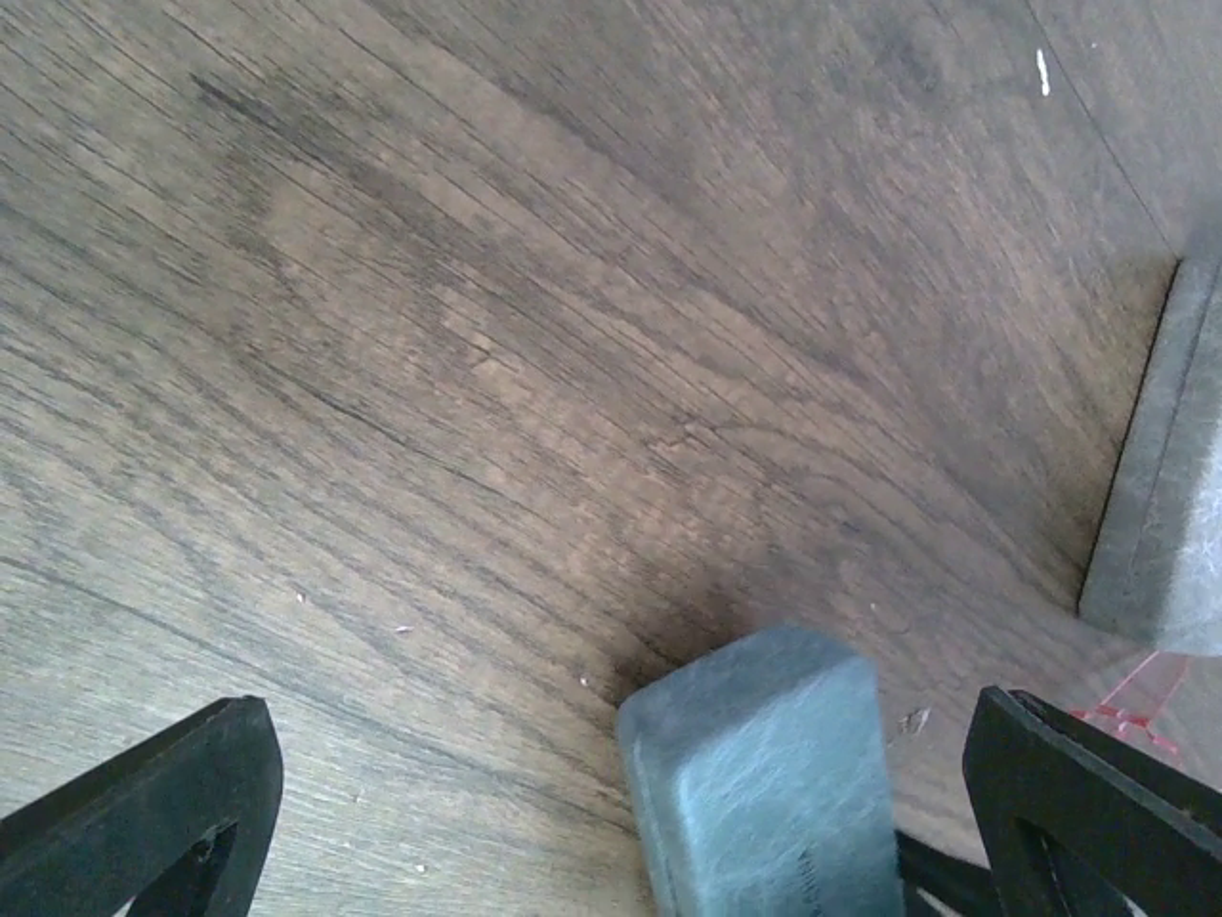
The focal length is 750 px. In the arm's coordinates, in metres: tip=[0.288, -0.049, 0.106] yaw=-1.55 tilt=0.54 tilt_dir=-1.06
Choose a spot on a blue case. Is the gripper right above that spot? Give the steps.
Blue case: at (764, 765)
Going straight down, the gripper lands at: (431, 542)
Error right in the image ≈ 0.069 m
Error up in the image ≈ -0.056 m
Image right, in the arm's axes = (cos(yaw), sin(yaw)) = (cos(-1.55), sin(-1.55)) = (0.021, -1.000)
Image up, in the arm's axes = (-sin(yaw), cos(yaw)) = (1.000, 0.021)
Move = error right * image right + error up * image up = 0.069 * (0.021, -1.000) + (-0.056) * (1.000, 0.021) = (-0.055, -0.070) m
Goal = tip + move = (0.288, -0.049) + (-0.055, -0.070) = (0.233, -0.119) m
Length of the move = sqrt((-0.055)^2 + (-0.070)^2) = 0.089 m
Lined up (within 0.02 m)? 0.089 >= 0.02, so no
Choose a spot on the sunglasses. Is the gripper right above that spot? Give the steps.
Sunglasses: at (1146, 684)
Going straight down, the gripper lands at: (431, 542)
Error right in the image ≈ 0.342 m
Error up in the image ≈ -0.123 m
Image right, in the arm's axes = (cos(yaw), sin(yaw)) = (cos(-1.55), sin(-1.55)) = (0.021, -1.000)
Image up, in the arm's axes = (-sin(yaw), cos(yaw)) = (1.000, 0.021)
Move = error right * image right + error up * image up = 0.342 * (0.021, -1.000) + (-0.123) * (1.000, 0.021) = (-0.116, -0.345) m
Goal = tip + move = (0.288, -0.049) + (-0.116, -0.345) = (0.172, -0.394) m
Length of the move = sqrt((-0.116)^2 + (-0.345)^2) = 0.364 m
Lined up (within 0.02 m)? 0.364 >= 0.02, so no
